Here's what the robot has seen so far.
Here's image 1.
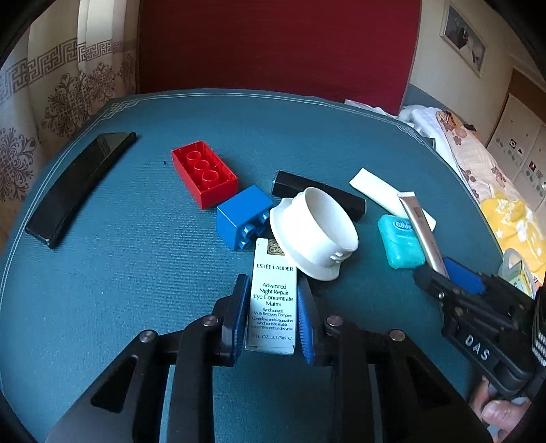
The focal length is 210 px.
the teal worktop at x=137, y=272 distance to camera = 5 inches
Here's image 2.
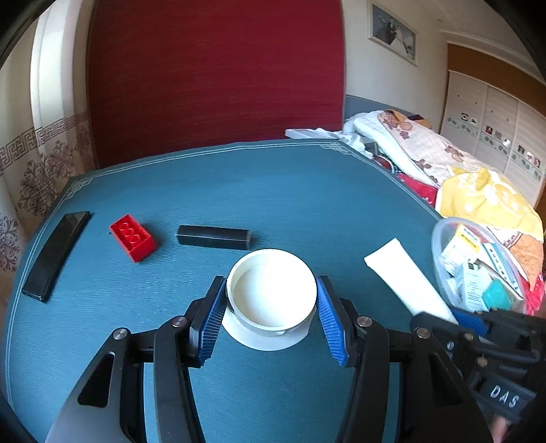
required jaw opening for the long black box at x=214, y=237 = 1 inch
